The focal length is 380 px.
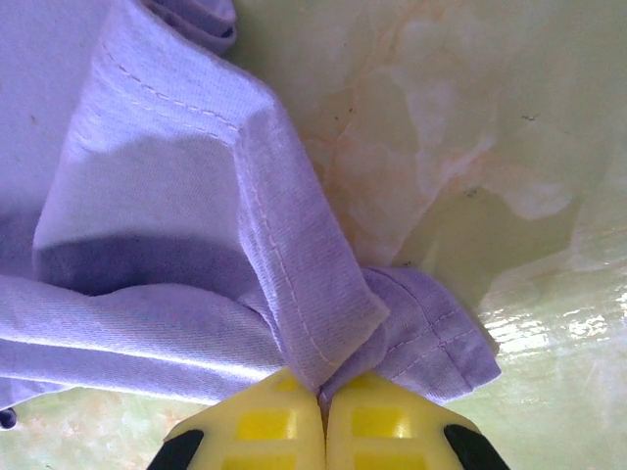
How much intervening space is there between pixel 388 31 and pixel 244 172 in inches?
1.93

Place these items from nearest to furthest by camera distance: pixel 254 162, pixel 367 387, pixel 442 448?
pixel 442 448, pixel 367 387, pixel 254 162

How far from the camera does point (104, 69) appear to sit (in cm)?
10.9

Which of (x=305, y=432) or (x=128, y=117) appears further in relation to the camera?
(x=128, y=117)

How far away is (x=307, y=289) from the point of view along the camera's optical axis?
0.089 metres

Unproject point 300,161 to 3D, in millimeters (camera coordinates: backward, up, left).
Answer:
(-95, 18, 4)

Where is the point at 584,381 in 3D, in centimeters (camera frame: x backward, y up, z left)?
(-9.7, -3.8, -6.9)

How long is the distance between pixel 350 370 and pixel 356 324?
1.0 cm

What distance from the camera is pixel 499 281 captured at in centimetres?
9.7

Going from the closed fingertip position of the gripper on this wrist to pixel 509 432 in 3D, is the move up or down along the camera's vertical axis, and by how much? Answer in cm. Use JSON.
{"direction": "down", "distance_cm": 2.1}

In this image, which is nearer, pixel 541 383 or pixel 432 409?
pixel 432 409

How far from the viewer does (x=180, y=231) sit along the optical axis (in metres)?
0.126

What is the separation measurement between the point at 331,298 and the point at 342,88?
0.173 feet

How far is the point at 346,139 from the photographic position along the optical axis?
0.330 feet

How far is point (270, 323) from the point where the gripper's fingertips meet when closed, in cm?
3.0

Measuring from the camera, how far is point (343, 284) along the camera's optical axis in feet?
0.287

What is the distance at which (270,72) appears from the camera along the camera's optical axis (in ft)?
0.337

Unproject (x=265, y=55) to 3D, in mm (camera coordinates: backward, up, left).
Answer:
(-102, 48, 14)

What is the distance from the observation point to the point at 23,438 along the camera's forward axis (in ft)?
0.771

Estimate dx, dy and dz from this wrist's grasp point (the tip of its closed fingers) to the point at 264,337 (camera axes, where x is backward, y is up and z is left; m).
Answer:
(-0.025, 0.005, 0.018)

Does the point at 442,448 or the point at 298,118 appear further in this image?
the point at 298,118

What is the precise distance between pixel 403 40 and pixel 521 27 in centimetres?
2.5

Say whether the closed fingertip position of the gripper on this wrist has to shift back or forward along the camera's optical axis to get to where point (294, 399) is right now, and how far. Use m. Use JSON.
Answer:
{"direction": "back", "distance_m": 0.019}

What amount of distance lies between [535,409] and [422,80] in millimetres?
93

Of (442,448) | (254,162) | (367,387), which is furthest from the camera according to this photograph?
(254,162)

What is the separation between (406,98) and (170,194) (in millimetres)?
78

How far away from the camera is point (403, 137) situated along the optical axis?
3.75 inches
